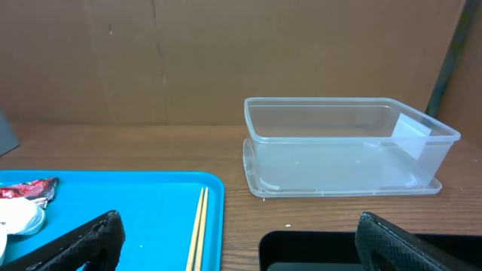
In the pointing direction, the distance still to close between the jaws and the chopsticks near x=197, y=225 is 173mm.
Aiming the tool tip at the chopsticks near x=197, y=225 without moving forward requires 56mm to the left and 174mm down.
